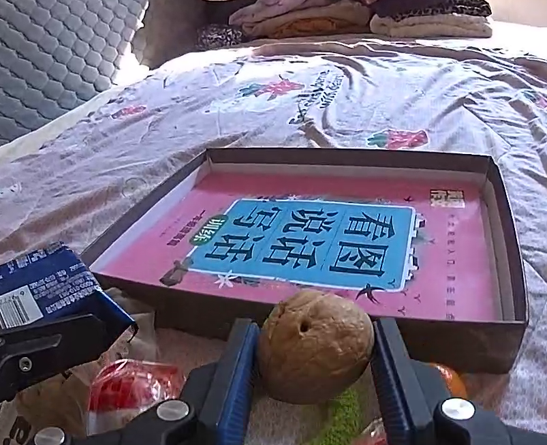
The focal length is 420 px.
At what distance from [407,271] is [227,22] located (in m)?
1.36

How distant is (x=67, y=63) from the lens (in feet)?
2.97

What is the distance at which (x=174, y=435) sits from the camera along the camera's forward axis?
0.07 metres

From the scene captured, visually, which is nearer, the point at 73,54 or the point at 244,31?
the point at 73,54

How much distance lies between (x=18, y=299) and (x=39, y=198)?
390 mm

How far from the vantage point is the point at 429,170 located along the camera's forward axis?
380mm

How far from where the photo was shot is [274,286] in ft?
0.92

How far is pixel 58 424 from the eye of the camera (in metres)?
0.19

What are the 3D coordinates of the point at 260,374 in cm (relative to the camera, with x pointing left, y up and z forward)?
(0.4, -4.3, 11.3)

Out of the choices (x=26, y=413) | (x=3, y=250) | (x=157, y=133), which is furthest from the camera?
(x=157, y=133)

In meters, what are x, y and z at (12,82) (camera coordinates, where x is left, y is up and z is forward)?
(0.586, 0.304, 0.761)

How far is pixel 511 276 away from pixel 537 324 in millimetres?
35

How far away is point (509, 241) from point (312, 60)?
0.72 m

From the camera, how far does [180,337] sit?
0.844 ft

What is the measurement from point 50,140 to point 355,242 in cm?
62.1

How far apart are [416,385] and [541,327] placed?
0.611ft

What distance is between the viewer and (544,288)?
23.5cm

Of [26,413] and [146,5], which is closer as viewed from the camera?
[26,413]

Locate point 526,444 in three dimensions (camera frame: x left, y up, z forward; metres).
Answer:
(-0.047, -0.043, 0.061)

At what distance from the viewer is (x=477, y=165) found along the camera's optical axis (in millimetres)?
358

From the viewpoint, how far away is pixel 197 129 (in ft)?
1.95

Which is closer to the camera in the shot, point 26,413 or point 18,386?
point 18,386

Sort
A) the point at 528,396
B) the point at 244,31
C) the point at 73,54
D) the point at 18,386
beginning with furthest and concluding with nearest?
the point at 244,31 > the point at 73,54 > the point at 528,396 > the point at 18,386
